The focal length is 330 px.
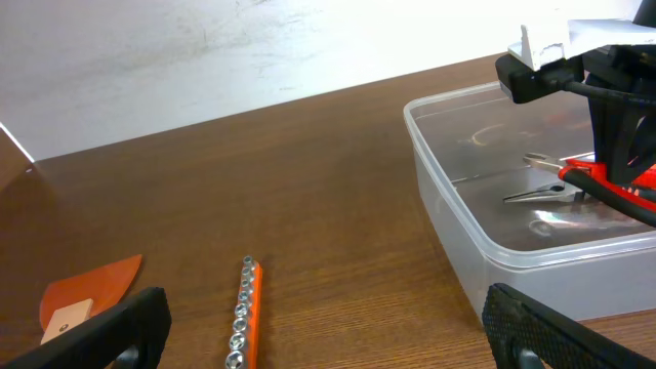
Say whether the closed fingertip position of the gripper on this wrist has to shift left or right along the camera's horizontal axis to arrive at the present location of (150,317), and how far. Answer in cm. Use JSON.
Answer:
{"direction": "left", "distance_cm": 4.6}

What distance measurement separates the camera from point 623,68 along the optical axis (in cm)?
20.8

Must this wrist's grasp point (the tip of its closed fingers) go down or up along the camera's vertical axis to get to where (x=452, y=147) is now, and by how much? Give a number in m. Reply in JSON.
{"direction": "up", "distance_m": 0.071}

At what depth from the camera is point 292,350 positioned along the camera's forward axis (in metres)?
0.250

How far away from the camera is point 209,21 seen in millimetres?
542

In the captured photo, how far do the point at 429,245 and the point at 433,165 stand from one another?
9.3 centimetres

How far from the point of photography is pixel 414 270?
0.283 m

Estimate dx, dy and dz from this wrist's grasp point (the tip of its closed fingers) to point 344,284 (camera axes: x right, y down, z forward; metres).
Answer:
(0.014, 0.051, 0.191)

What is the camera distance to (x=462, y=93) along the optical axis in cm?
29.1

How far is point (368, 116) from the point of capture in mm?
512

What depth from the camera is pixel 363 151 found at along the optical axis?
0.439 meters

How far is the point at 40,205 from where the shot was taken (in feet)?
1.669

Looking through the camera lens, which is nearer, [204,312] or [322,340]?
[322,340]

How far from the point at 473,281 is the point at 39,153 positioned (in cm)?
80.9

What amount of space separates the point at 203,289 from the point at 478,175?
29.7cm

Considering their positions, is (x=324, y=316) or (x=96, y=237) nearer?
(x=324, y=316)

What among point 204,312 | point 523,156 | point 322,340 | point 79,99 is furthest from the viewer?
point 79,99

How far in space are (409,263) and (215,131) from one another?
43.3 centimetres

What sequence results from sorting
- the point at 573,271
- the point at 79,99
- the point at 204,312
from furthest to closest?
the point at 79,99, the point at 204,312, the point at 573,271

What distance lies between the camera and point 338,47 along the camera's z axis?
0.576 m

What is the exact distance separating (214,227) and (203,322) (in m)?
0.121

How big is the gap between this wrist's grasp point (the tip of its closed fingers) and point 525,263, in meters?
0.120

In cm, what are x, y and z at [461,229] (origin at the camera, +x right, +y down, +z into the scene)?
(7.7, 2.5, 19.3)

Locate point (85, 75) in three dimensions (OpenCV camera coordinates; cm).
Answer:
(-42.5, -19.2, 57.3)

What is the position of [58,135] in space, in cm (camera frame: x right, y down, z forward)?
(-52.2, -9.6, 63.5)

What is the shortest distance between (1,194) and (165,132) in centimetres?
28.7

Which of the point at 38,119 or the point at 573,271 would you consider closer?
the point at 573,271
